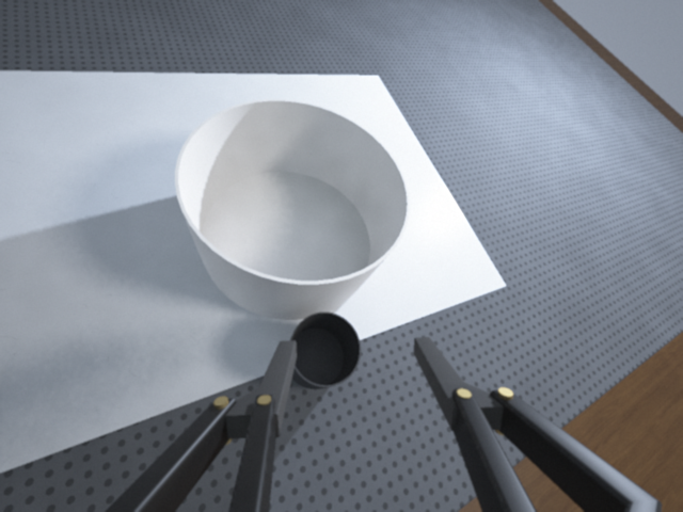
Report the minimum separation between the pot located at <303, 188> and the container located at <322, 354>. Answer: 0.3 inches
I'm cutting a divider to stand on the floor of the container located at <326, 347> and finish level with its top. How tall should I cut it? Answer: 1.7 inches
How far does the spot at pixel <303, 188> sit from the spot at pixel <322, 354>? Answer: 6.9 inches
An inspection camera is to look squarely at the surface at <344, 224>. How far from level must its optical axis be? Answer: 90°
